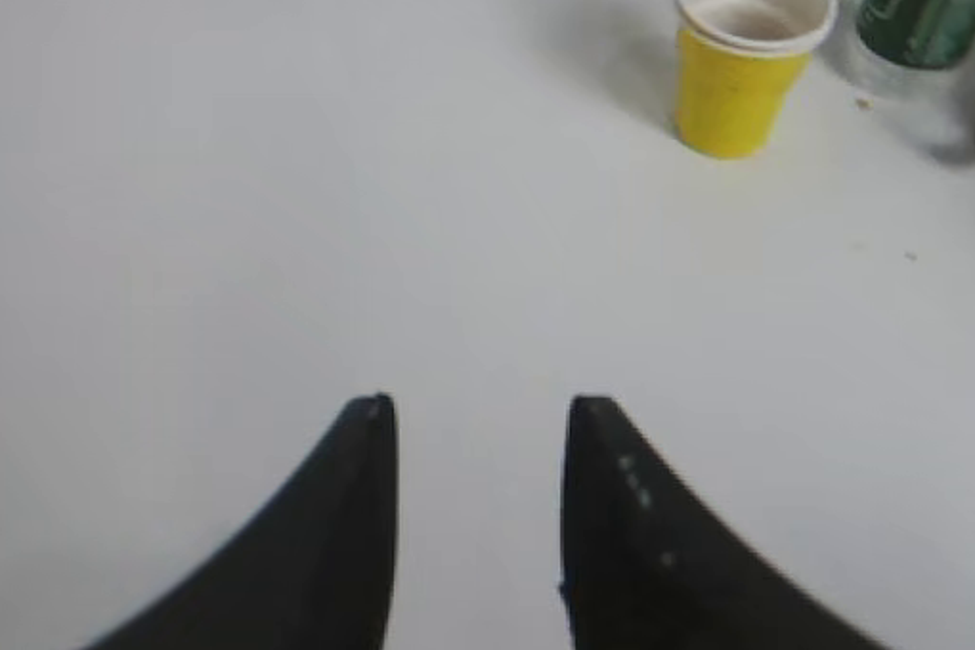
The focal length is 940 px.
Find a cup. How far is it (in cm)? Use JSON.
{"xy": [756, 6], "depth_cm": 47.3}
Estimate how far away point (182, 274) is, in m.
0.431
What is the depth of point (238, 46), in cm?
53.4
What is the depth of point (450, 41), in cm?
53.8
